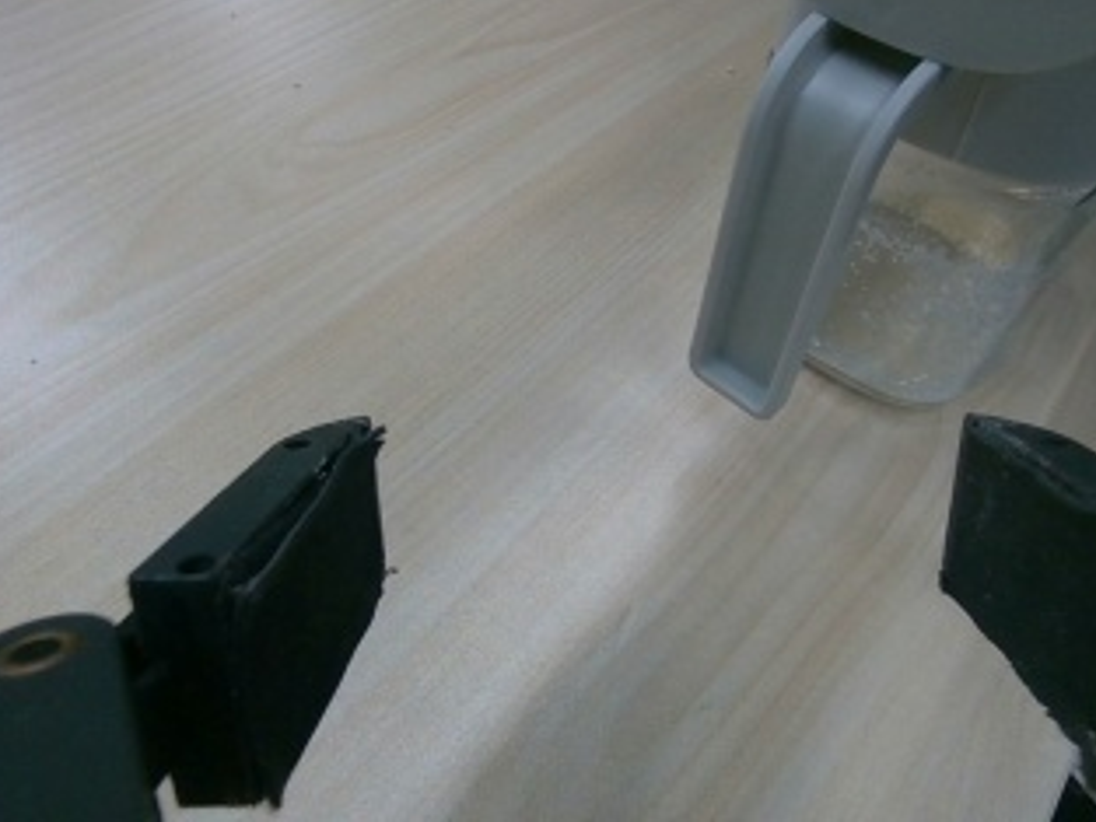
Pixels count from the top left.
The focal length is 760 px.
What's the as-the-crow-flies distance from the grey lid at <999, 26> to the jug at <968, 103>?
~2.4 cm
How far does the camera sit from the grey lid at <999, 26>?
10.1 cm from the camera.
Could you tell me how long the grey handle at <845, 85> is in the real world?
About 6.8 cm.
Looking at the picture, what's the actual width of the grey handle at <845, 85>?
2.2 cm
Estimate the camera's range to the jug at <968, 103>.
About 12.5 cm.
Checking: how far is the grey handle at <845, 85> from my camera right now?
The grey handle at <845, 85> sits about 11.6 cm away.
